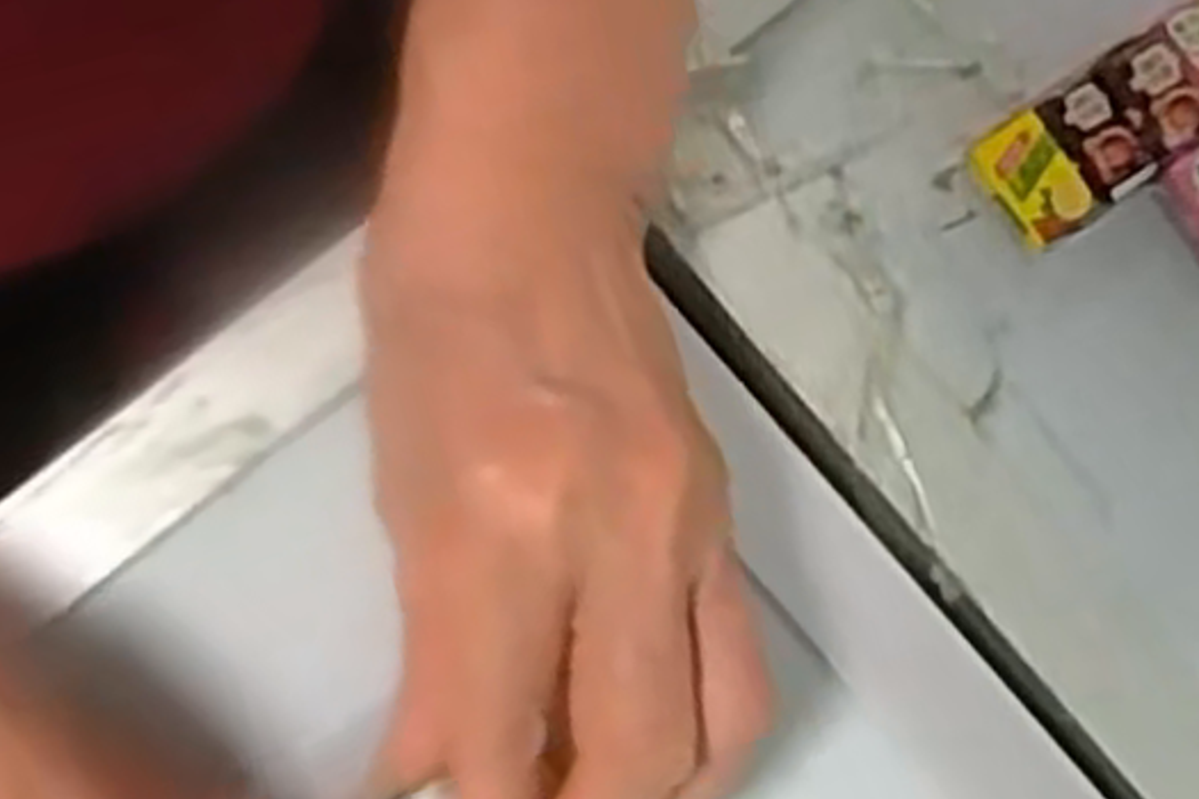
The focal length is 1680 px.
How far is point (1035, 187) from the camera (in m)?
0.346
